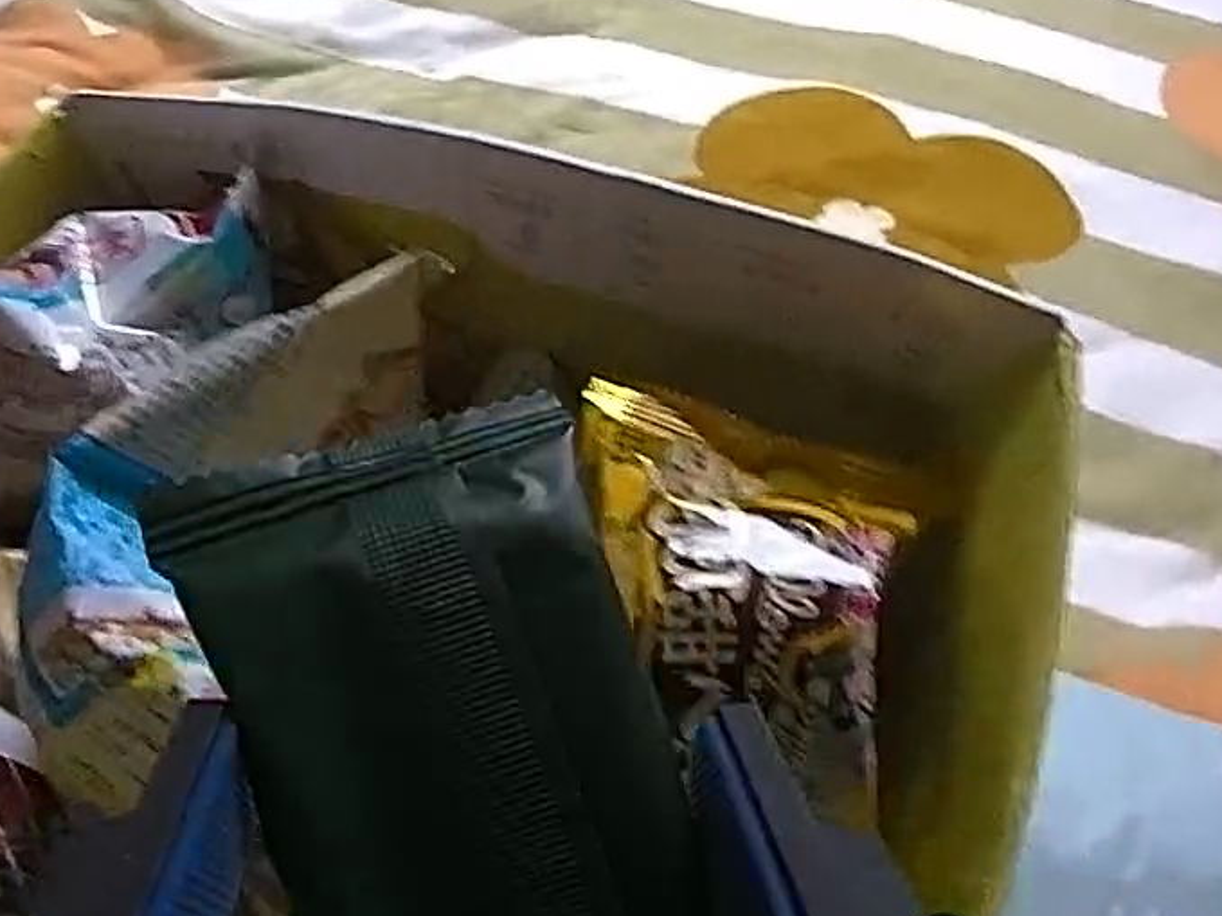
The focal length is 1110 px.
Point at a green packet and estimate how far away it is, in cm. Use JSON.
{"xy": [463, 812], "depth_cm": 10.9}
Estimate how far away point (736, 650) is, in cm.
19.2
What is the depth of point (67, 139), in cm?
33.1
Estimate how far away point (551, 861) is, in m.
0.107
